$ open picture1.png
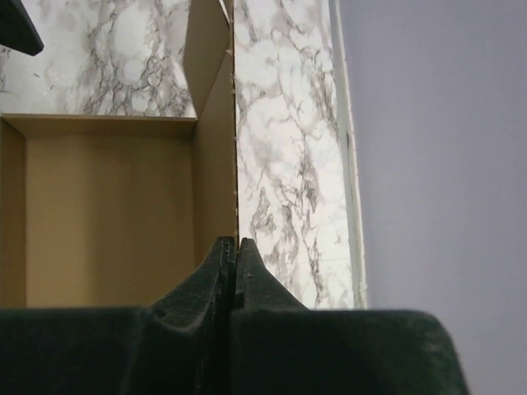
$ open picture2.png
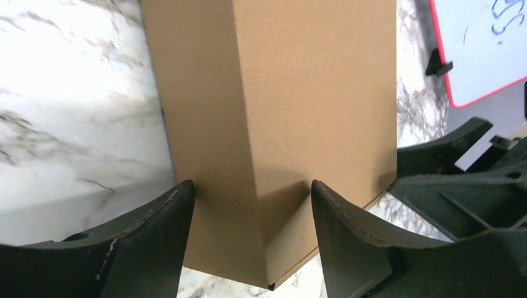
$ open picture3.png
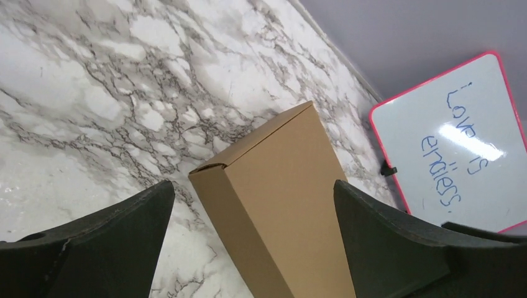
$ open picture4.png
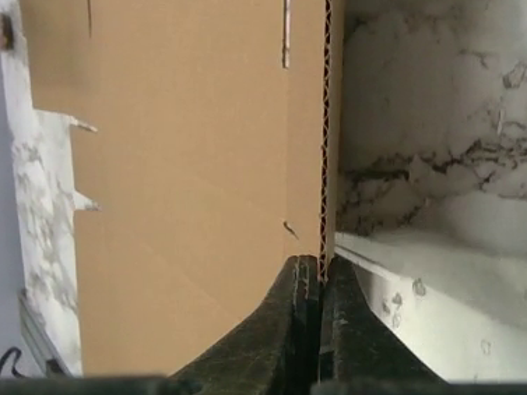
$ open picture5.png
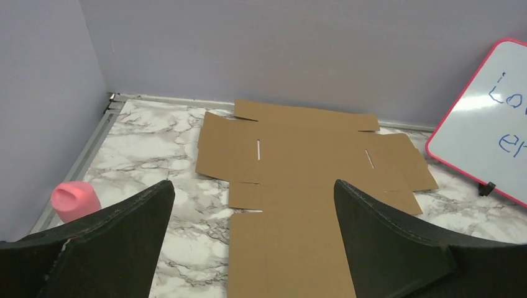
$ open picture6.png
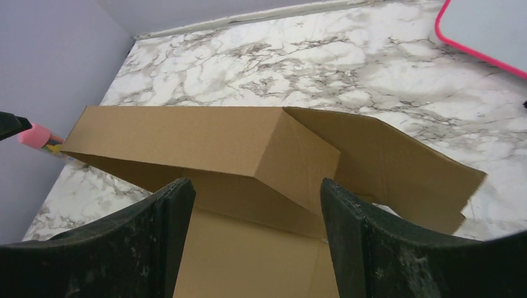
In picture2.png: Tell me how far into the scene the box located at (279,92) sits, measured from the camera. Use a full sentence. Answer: The box located at (279,92) sits 13.0 centimetres from the camera.
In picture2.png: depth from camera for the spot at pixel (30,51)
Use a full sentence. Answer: The spot at pixel (30,51) has a depth from the camera of 11.4 centimetres.
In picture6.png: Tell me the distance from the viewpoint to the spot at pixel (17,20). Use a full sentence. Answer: The depth of the spot at pixel (17,20) is 55.7 centimetres.
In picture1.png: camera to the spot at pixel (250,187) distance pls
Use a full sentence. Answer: The camera depth at the spot at pixel (250,187) is 52.5 centimetres.
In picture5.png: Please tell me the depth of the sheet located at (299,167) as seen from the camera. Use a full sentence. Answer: Looking through the camera, the sheet located at (299,167) is about 55.9 centimetres away.
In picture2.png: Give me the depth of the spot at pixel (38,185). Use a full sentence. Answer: The spot at pixel (38,185) is at a depth of 12.0 centimetres.
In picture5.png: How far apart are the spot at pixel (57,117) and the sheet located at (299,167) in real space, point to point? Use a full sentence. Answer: From the spot at pixel (57,117) to the sheet located at (299,167) it is 45.1 centimetres.
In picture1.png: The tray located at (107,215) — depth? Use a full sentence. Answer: Relative to the camera, the tray located at (107,215) sits at a depth of 38.8 centimetres.
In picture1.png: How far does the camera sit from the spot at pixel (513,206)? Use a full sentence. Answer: The camera sees the spot at pixel (513,206) at a depth of 43.0 centimetres.
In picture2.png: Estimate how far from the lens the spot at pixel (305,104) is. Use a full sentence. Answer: The camera depth at the spot at pixel (305,104) is 14.5 centimetres.
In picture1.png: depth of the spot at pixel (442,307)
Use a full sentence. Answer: The camera depth at the spot at pixel (442,307) is 50.8 centimetres.
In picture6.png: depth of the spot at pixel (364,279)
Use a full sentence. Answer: The image puts the spot at pixel (364,279) at a depth of 8.3 centimetres.
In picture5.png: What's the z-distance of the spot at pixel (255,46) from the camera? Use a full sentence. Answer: The distance between the lens and the spot at pixel (255,46) is 57.8 centimetres.
